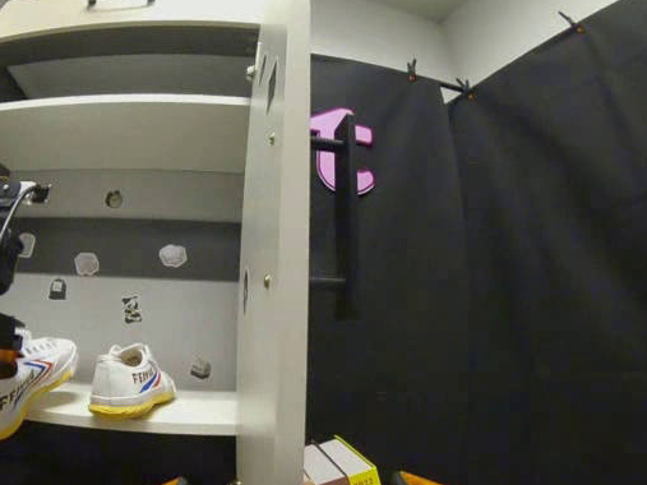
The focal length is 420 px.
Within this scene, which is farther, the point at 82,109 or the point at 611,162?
the point at 611,162

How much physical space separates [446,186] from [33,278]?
41.18 inches

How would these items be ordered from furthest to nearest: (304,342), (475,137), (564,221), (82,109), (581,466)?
1. (475,137)
2. (564,221)
3. (581,466)
4. (82,109)
5. (304,342)

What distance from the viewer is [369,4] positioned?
6.524 ft

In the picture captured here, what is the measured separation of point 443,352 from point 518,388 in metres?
0.225

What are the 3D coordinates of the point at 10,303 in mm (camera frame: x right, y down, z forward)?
(-593, 113, 603)

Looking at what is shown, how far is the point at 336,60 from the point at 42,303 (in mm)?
1128

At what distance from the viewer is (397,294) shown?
97.3 cm

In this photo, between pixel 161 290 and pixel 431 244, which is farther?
pixel 431 244

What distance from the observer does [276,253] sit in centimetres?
20.9

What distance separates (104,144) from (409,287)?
2.510ft

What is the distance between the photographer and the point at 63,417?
0.354 meters

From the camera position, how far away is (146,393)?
0.404 m

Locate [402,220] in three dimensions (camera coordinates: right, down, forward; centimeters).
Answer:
(20.5, -6.8, 104.3)

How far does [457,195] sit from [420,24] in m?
1.624

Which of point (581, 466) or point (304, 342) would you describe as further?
point (581, 466)

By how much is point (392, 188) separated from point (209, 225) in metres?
0.519

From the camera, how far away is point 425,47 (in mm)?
1983

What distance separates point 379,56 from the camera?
6.047 ft

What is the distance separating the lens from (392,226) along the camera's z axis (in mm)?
1028

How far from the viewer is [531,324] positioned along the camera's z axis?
2.924ft

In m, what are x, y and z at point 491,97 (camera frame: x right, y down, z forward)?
(0.522, -0.516, 1.119)

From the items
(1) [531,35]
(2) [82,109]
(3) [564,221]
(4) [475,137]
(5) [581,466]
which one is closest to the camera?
(2) [82,109]
